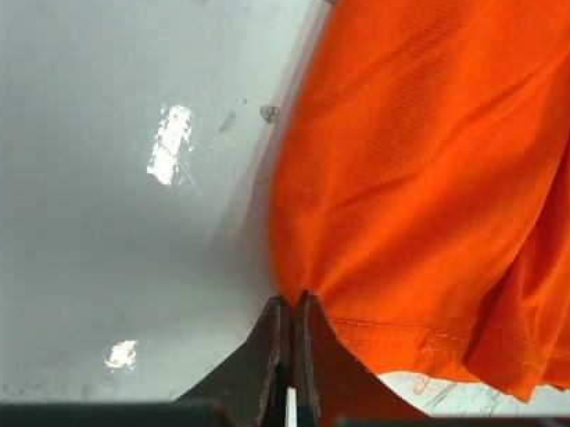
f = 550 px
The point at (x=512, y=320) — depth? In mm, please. 181 millimetres
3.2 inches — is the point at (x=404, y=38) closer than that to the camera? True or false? false
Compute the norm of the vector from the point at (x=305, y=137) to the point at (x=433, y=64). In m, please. 0.041 metres
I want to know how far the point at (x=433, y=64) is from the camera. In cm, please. 14.9 centimetres
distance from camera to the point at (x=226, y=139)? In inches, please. 5.3 inches
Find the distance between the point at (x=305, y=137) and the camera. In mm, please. 142 millimetres
